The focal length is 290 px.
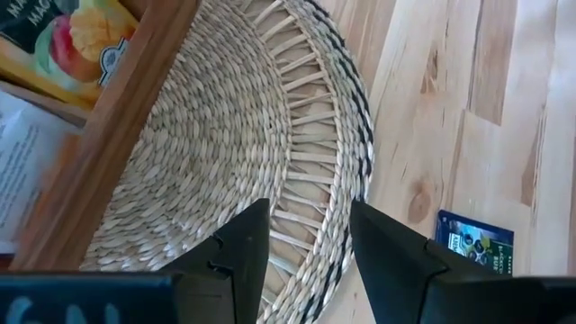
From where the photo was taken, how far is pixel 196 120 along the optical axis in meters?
0.20

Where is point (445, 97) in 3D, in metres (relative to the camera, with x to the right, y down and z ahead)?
(0.139, -0.060, 0.259)

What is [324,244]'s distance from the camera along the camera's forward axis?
20.1 cm

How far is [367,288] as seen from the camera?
91 millimetres

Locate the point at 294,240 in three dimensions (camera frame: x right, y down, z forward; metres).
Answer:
(0.003, 0.051, 0.196)

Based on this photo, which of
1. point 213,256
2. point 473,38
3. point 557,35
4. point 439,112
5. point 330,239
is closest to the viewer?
point 213,256

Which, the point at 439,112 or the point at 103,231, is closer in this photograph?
the point at 103,231

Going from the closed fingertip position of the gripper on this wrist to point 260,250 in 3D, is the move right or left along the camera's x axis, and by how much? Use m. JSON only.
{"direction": "left", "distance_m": 0.018}

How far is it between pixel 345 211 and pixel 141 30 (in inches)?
6.57

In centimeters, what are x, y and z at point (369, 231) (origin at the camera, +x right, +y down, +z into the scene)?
(2.4, 2.0, 8.9)

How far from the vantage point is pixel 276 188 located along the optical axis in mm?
200

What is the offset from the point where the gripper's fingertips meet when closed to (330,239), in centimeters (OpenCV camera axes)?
(1.8, 3.3, 9.3)

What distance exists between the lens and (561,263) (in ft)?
0.84

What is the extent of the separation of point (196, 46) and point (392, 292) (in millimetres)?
200

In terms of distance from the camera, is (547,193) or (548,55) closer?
(547,193)

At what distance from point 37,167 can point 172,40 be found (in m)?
0.10

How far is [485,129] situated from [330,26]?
0.17 metres

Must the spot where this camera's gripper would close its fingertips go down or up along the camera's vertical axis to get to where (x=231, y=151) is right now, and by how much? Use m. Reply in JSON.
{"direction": "up", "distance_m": 0.028}

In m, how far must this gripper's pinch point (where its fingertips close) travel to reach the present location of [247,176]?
0.10

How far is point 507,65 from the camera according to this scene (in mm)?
288

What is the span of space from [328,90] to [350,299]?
15.4 centimetres

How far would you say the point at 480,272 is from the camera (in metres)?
0.06

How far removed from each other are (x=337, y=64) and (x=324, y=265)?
0.15m

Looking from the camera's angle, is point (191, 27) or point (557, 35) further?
point (557, 35)

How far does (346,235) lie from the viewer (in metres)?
0.20

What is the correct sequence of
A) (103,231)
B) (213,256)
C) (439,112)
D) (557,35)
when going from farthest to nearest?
(557,35) → (439,112) → (103,231) → (213,256)

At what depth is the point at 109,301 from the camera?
35 mm
